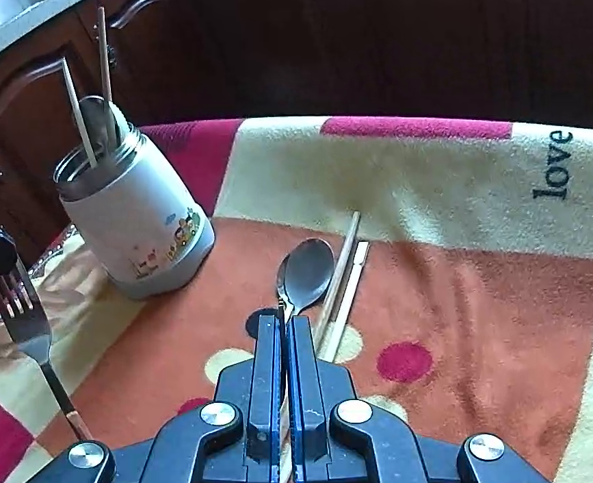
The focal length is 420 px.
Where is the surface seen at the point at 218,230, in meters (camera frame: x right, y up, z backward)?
(-0.073, 0.010, -0.391)

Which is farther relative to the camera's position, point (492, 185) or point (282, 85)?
point (282, 85)

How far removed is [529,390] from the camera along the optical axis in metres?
0.204

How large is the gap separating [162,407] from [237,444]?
0.749 ft

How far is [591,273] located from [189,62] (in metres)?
1.149

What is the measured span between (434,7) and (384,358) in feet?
2.802

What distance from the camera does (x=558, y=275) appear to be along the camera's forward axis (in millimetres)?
236

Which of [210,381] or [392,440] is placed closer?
[392,440]

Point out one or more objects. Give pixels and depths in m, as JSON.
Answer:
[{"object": "fork", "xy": [29, 325], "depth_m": 0.184}]

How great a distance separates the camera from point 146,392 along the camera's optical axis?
0.942 feet

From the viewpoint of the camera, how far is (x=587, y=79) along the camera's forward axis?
0.728 m

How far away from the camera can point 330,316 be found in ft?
0.940

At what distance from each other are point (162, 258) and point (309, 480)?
290 millimetres

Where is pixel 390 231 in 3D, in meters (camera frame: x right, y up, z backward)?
(0.071, 0.007, -0.314)

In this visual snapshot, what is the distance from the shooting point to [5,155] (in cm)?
73.1

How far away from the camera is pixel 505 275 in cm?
25.4

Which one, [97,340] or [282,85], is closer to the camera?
[97,340]

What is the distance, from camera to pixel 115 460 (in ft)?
0.227
